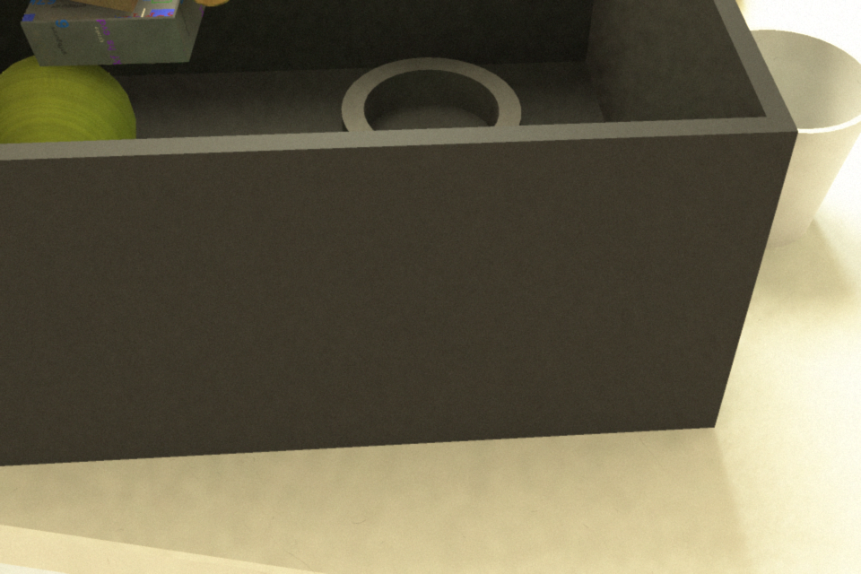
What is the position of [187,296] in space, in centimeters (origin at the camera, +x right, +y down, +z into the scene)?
(-9.5, 0.4, 48.8)

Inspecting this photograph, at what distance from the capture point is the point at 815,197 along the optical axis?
2.099 feet

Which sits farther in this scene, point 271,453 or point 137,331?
point 271,453

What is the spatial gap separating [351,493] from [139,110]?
30.2 cm

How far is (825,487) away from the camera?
553mm

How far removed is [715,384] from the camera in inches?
21.80

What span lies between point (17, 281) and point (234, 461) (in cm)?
13.3

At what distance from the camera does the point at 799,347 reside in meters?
0.61

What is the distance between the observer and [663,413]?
1.853 ft

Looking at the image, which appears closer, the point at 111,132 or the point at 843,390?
the point at 843,390

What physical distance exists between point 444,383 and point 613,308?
0.08 m

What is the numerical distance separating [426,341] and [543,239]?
70mm

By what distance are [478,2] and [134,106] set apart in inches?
8.34

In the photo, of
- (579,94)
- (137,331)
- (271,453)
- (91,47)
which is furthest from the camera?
(579,94)

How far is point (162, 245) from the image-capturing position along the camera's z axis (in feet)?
1.54

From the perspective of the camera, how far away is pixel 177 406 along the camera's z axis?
53.3 centimetres

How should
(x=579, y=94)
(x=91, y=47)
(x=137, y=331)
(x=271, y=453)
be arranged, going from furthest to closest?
1. (x=579, y=94)
2. (x=91, y=47)
3. (x=271, y=453)
4. (x=137, y=331)

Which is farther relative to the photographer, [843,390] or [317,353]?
[843,390]

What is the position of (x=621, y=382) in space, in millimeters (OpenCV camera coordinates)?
(84, 42, 547)

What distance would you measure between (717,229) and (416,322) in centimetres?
12.5

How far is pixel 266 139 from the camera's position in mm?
446

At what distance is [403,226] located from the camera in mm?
472

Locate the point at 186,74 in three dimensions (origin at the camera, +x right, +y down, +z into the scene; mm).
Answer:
(-148, -129, 760)
